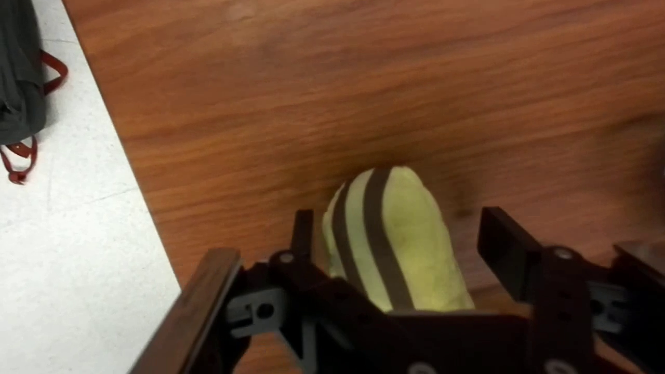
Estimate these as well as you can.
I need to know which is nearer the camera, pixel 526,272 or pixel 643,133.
pixel 526,272
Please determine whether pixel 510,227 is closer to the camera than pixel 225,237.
yes
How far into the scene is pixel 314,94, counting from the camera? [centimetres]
approximately 17.0 centimetres
